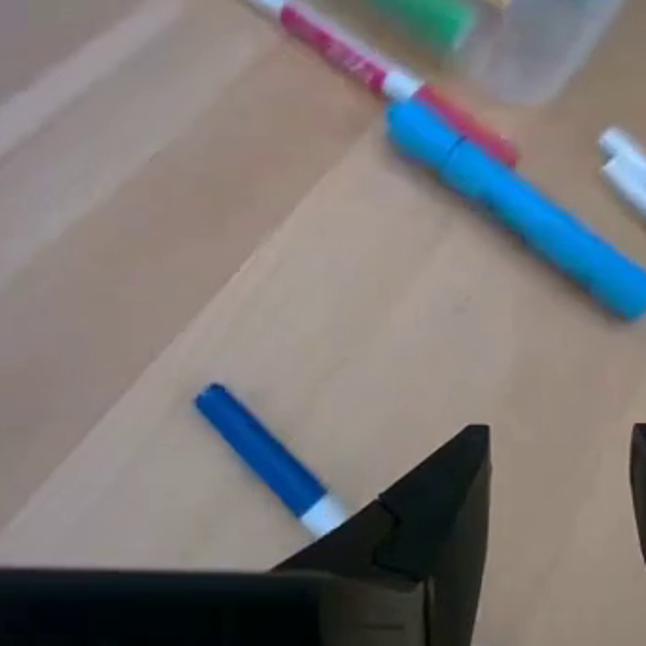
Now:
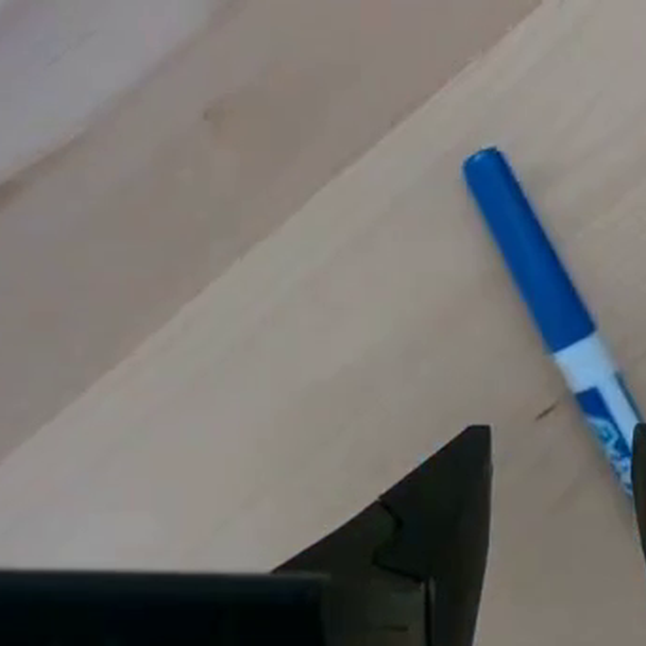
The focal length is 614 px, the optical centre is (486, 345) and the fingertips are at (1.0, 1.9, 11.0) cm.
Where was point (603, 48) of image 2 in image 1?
[282, 300]
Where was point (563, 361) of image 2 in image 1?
[308, 521]
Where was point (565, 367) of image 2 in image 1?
[310, 525]
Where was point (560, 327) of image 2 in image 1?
[299, 497]
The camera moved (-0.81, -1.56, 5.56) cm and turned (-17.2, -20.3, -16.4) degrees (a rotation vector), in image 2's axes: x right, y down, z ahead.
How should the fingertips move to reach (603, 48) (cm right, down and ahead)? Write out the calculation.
In image 1: (282, 300)
Lens distortion: small
Corrected for the turn = (282, 300) rotated by (17.2, 20.3, 16.4) degrees = (547, 84)
Disparity in x = 547 - 603 = -56 px
Pixels from centre = 547 - 486 = 61 px
Depth = (focal length · move right - pixels from centre · move ahead) / disparity = (614 · (-0.81) - 61 · 5.56) / (-56) = (-497.34 - 339.16) / (-56) = -836.5 / (-56) = 14.9 cm
Right of the camera = (x - centre x) · depth / focal length = (603 - 486) · 14.9 / 614 = 2.8 cm
Down from the camera = (y - centre y) · depth / focal length = (48 - 345) · 14.9 / 614 = -7.2 cm
Offset = (right, down, depth) - fingertips = (2.8, -7.2, 14.9) - (1.0, 1.9, 11.0) = (1.8, -9.1, 3.9) cm
Between the fingers? no
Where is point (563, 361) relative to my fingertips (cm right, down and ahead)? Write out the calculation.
In image 1: (308, 521)
Lens distortion: small
Corrected for the turn = (308, 521) rotated by (17.2, 20.3, 16.4) degrees = (517, 307)
Disparity in y = 307 - 361 = -54 px
Pixels from centre = 307 - 345 = -38 px
Depth = (focal length · move down - pixels from centre · move ahead) / disparity = (614 · (-1.56) - (-38) · 5.56) / (-54) = (-957.84 - (-211.28)) / (-54) = -746.56 / (-54) = 13.8 cm
Right of the camera = (x - centre x) · depth / focal length = (563 - 486) · 13.8 / 614 = 1.7 cm
Down from the camera = (y - centre y) · depth / focal length = (361 - 345) · 13.8 / 614 = 0.4 cm
Offset = (right, down, depth) - fingertips = (1.7, 0.4, 13.8) - (1.0, 1.9, 11.0) = (0.7, -1.5, 2.8) cm
Between the fingers? no
